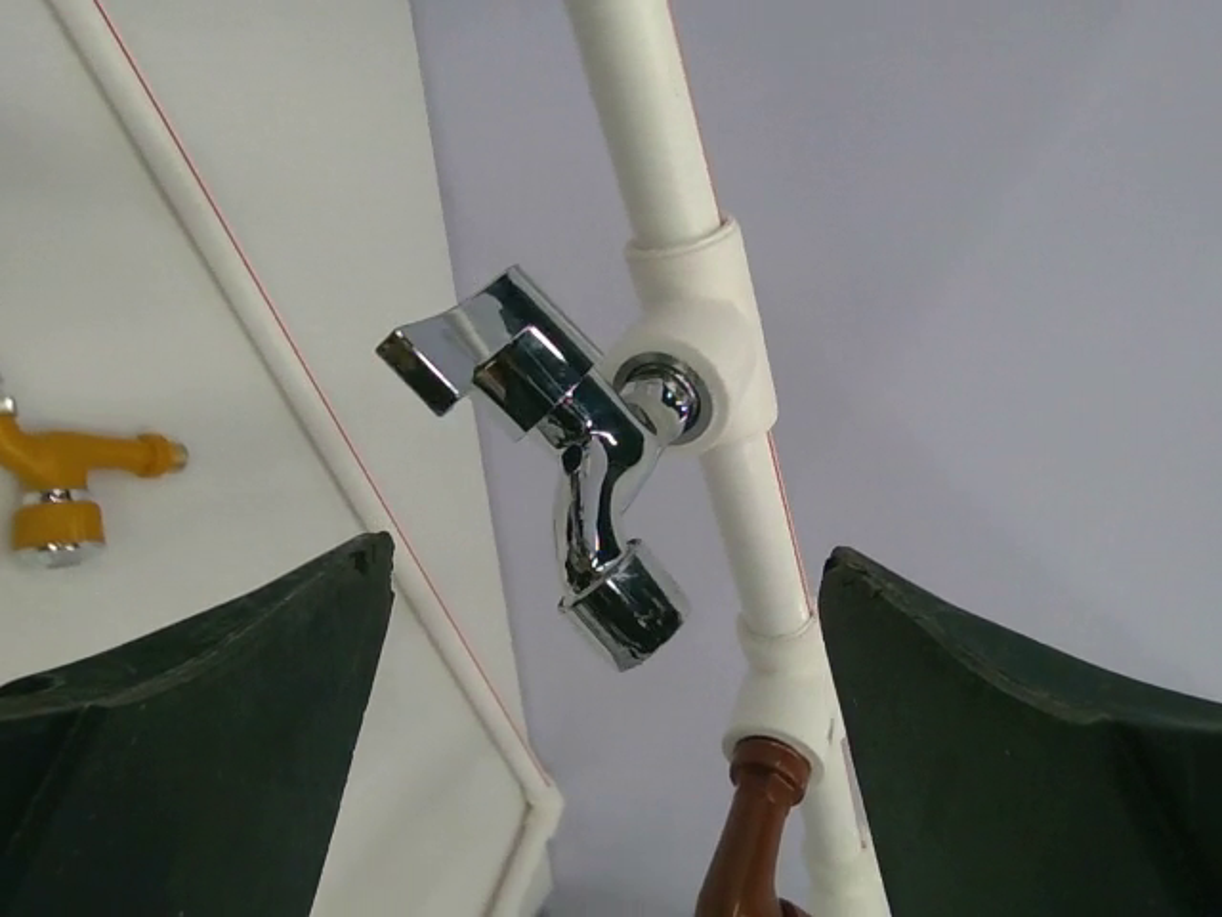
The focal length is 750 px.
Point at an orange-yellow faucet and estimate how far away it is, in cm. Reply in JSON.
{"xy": [58, 524], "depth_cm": 37.2}
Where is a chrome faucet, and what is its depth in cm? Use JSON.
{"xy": [506, 344], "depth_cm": 15.4}
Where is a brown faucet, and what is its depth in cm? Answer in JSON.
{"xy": [770, 774], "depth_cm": 25.5}
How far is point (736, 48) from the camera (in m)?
0.632
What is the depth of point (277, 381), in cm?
54.5
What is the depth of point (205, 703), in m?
0.081
